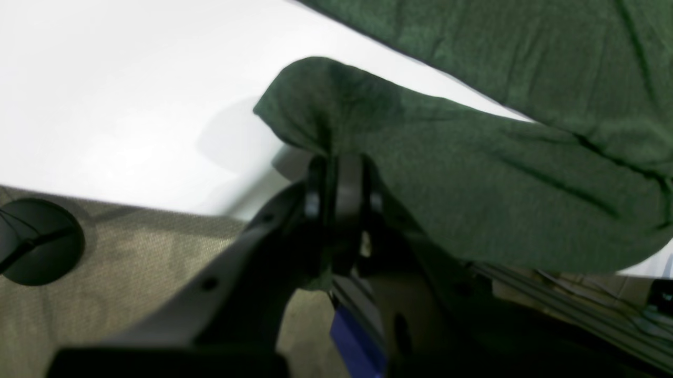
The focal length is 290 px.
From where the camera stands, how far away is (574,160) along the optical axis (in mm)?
223

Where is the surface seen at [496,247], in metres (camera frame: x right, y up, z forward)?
(0.109, -0.039, 0.201)

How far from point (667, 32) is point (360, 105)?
1.067 feet

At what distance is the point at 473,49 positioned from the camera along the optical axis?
0.583ft

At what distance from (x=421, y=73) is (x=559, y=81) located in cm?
12.8

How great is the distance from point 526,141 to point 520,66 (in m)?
0.051

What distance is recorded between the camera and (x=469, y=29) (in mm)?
174

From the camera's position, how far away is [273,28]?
0.133 metres

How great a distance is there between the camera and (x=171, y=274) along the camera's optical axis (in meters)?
0.762

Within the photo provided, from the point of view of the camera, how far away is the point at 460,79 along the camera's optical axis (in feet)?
0.590

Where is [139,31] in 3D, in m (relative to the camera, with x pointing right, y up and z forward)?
(-0.082, 0.065, 0.114)

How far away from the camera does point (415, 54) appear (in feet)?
0.531

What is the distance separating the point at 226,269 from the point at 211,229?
31.12 inches

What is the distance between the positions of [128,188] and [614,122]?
14.04 inches

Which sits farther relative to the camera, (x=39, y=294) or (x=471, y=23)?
(x=39, y=294)

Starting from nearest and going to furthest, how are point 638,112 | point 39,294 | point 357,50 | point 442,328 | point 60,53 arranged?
1. point 442,328
2. point 60,53
3. point 357,50
4. point 638,112
5. point 39,294

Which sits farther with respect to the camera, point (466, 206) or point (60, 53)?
point (466, 206)

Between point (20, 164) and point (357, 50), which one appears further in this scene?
point (357, 50)

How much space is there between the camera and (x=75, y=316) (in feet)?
2.270

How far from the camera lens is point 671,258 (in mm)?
352

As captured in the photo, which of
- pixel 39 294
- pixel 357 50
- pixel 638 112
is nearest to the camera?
pixel 357 50

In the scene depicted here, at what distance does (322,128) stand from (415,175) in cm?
6.4

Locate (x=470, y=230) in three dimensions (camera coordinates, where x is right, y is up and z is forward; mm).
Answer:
(85, -26, 189)
